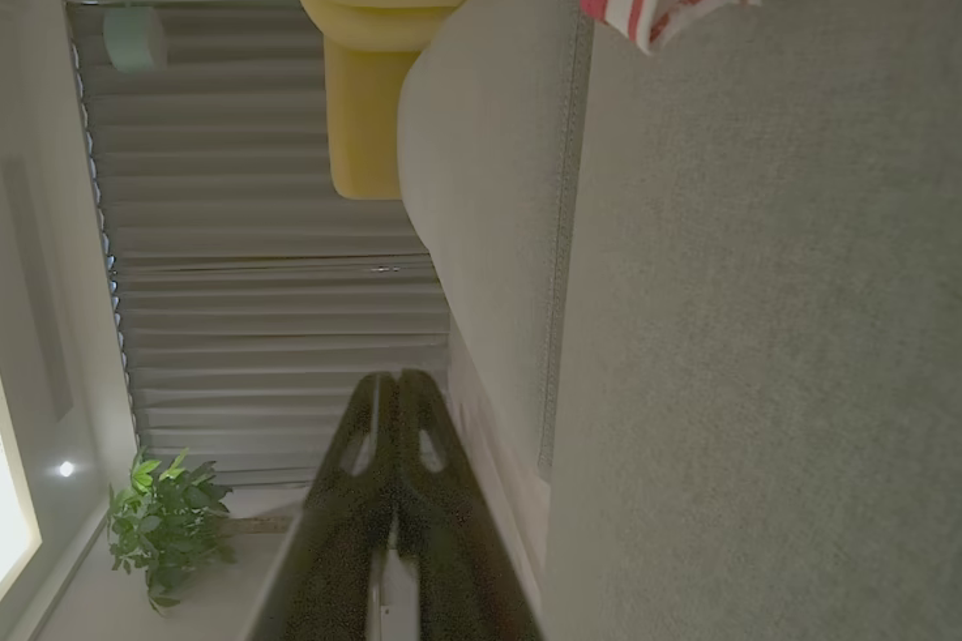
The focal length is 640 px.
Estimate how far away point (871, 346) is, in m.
0.152
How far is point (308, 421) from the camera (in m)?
4.180
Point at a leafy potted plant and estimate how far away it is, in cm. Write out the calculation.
Pixel: (165, 534)
Edge pixels: (114, 564), (220, 486)
Apparent size = sqrt((220 - 114)^2 + (564 - 486)^2) = 132 px
Real size ≈ 70.2 cm
Depth = focal length * real size / apparent size = 640 * 70.2 / 132 = 340.4 cm
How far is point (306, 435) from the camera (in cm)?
421.7
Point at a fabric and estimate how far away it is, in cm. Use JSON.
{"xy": [885, 554], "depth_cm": 14.9}
